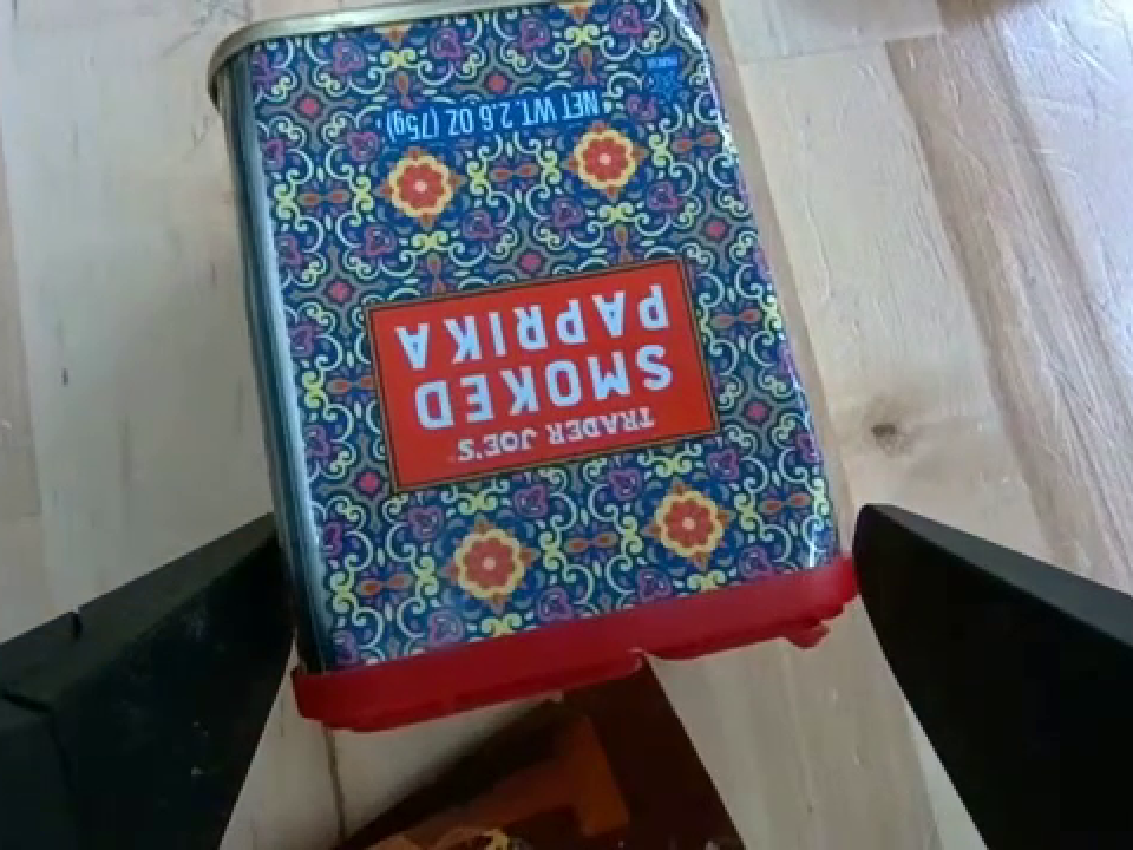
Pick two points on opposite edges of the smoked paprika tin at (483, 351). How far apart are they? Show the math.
Actual size: about 5.6 cm
Opposite edges: (260, 383), (777, 311)
Size in pixels = sqrt((777 - 260)^2 + (383 - 311)^2) = 522 px
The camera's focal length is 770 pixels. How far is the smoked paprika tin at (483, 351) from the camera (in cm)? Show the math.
Distance from the camera = focal length * actual size / size in pixels = 770 * 5.6 / 522 = 8.3 cm
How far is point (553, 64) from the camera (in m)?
0.088
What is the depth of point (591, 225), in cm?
8.6
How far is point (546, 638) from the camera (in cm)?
7.8
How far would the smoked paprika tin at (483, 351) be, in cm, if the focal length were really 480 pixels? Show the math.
Distance from the camera = focal length * actual size / size in pixels = 480 * 5.6 / 522 = 5.1 cm
